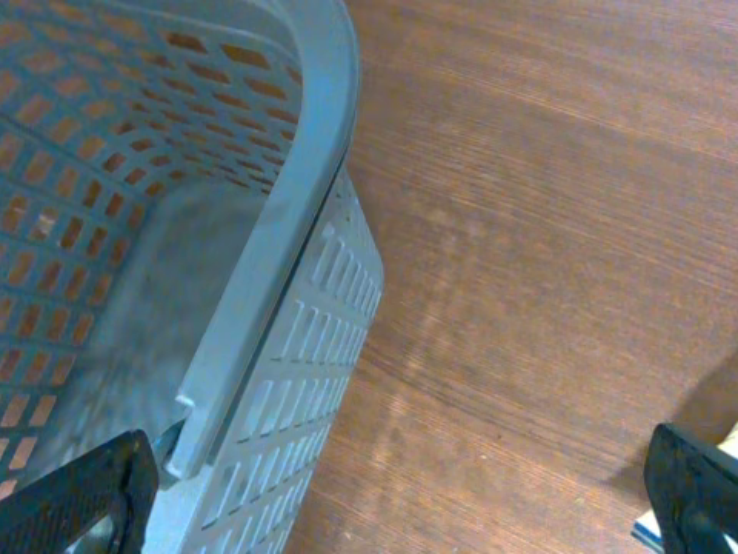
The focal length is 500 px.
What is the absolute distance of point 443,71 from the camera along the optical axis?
47.0cm

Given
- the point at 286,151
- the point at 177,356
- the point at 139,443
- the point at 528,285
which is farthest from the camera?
the point at 177,356

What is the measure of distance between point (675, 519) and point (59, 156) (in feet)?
1.371

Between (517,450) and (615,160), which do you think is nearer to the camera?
(517,450)

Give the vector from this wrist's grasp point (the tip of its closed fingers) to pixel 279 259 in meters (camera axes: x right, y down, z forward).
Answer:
(-0.032, -0.039, 0.052)

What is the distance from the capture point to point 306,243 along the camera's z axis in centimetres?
15.3

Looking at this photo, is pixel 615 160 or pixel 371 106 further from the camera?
pixel 371 106

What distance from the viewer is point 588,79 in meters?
0.432

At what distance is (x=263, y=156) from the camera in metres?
0.339

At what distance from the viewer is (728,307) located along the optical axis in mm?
362

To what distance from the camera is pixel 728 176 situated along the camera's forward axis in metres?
0.382

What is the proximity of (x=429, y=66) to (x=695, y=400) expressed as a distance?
0.368 metres

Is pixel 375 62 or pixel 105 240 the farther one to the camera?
pixel 375 62

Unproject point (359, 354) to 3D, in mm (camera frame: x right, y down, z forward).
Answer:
(-8, 65, 423)

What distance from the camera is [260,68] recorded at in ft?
0.740

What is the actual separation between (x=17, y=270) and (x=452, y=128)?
36.2cm

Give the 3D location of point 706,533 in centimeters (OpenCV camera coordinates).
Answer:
(5.3, 4.0, 7.4)

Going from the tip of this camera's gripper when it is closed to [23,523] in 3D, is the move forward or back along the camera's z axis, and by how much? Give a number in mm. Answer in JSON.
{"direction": "back", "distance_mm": 28}

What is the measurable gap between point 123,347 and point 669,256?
1.520ft

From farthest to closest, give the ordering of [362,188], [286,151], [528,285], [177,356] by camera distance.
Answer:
[362,188], [177,356], [528,285], [286,151]

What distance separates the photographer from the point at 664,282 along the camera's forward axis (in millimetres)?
378

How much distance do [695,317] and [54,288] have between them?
0.497 m

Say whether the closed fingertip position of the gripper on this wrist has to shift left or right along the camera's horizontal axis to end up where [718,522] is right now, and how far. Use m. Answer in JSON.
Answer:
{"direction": "right", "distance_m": 0.046}

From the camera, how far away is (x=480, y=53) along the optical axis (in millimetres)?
464

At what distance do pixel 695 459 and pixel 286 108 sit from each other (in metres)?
0.229

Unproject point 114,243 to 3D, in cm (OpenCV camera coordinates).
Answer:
(-21.6, -2.8, 44.0)

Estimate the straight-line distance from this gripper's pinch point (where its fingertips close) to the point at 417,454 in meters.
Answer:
0.324
